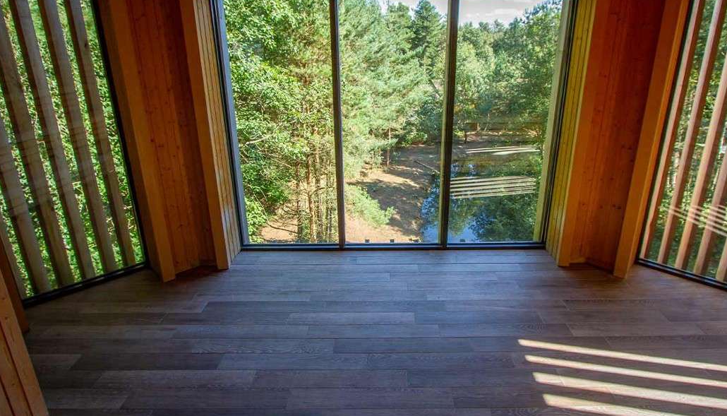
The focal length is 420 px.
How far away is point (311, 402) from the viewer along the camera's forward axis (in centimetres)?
233

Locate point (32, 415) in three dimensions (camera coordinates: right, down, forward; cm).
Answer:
(-126, 80, 166)

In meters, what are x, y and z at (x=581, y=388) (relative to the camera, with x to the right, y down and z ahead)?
(1.28, 1.06, 2.32)

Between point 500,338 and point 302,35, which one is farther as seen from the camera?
point 302,35

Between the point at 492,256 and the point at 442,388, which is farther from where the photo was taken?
the point at 492,256

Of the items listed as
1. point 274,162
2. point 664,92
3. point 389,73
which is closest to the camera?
point 664,92

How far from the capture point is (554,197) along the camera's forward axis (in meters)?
3.91

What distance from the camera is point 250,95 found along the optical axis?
558cm

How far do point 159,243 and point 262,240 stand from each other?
1047 mm

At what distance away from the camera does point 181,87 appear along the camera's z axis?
11.6 feet

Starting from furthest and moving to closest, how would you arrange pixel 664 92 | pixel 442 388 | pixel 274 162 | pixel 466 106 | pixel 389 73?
pixel 274 162
pixel 389 73
pixel 466 106
pixel 664 92
pixel 442 388

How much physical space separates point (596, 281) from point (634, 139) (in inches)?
49.2

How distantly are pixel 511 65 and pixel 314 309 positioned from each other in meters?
2.78

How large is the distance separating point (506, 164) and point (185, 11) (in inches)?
119

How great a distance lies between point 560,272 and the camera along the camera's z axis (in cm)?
368

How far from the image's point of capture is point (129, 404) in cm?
238

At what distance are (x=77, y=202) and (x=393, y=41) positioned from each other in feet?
10.5

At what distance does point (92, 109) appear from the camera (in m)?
3.49

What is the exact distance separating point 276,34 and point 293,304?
339 centimetres

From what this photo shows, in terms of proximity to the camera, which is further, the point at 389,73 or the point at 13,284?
the point at 389,73

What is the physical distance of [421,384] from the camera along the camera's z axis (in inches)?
94.8

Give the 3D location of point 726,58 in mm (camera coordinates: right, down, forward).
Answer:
(2792, -1144, 3058)

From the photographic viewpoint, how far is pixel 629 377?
239 centimetres
